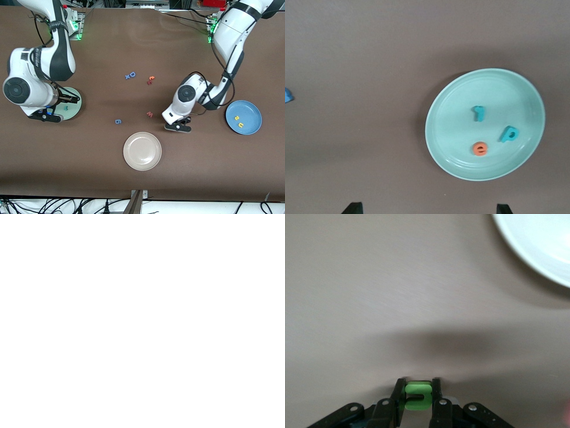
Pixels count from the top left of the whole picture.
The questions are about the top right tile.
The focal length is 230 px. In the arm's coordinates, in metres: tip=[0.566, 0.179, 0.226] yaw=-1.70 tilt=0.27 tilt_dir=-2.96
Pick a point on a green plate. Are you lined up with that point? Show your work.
Green plate: pixel (451, 110)
Going straight down, the gripper lands at: (426, 118)
Error right in the picture ~ 0.040 m
Error up in the picture ~ 0.004 m
Picture right, in the arm's axes = (cos(yaw), sin(yaw)) = (cos(-1.70), sin(-1.70)) = (-0.129, -0.992)
Picture up, in the arm's axes = (-sin(yaw), cos(yaw)) = (0.992, -0.129)
Move = error right * picture right + error up * picture up = 0.040 * (-0.129, -0.992) + 0.004 * (0.992, -0.129) = (-0.001, -0.040) m
New position = tip + move = (0.566, 0.179) + (-0.001, -0.040) = (0.565, 0.139) m
Length of the move = sqrt((-0.001)**2 + (-0.040)**2) = 0.040 m
Lined up (within 0.02 m)? 0.040 >= 0.02, so no
